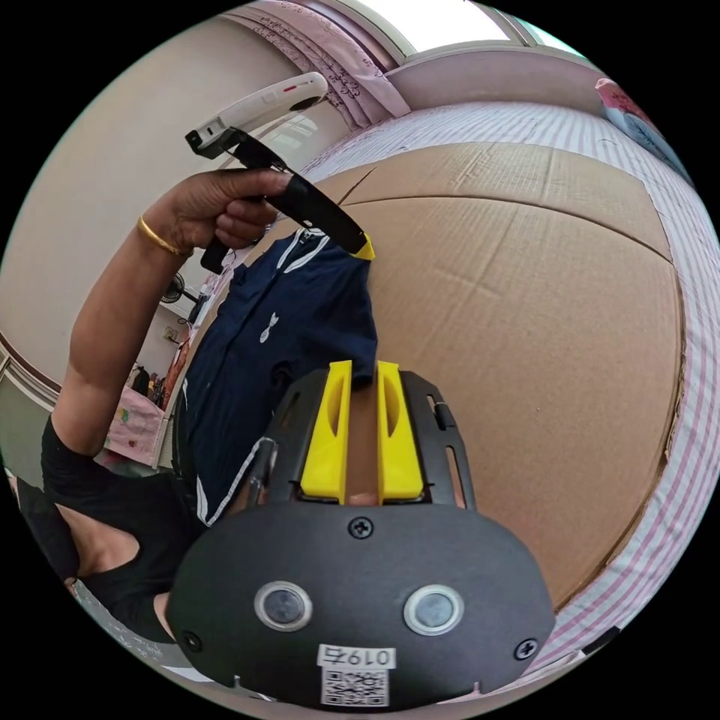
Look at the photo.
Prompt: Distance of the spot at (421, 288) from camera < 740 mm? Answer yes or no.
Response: Yes

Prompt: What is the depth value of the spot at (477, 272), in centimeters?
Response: Approx. 28.6 cm

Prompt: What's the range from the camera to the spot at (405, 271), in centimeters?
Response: Approx. 36.8 cm

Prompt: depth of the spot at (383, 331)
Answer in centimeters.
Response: Approx. 34.2 cm

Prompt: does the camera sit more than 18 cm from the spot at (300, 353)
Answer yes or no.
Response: Yes

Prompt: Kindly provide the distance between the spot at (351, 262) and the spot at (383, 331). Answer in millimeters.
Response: Approx. 224 mm

